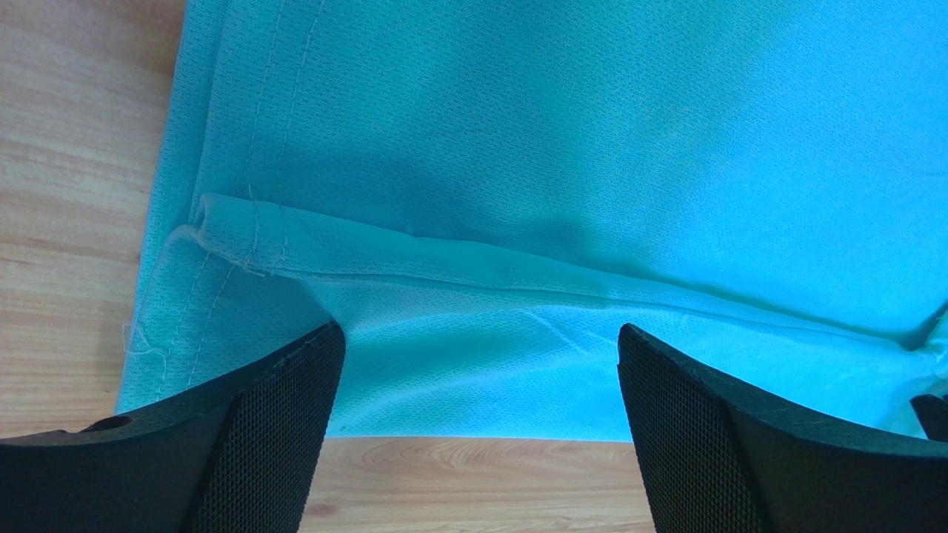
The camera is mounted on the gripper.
The side-to-side move that centers the gripper on the cloth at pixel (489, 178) is 0.3cm to the right.
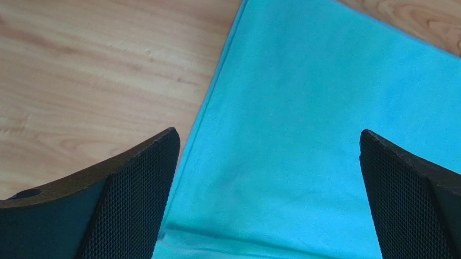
The side-to-side move that centers the gripper on the mint-green cloth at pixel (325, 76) is 5.2cm to the right.
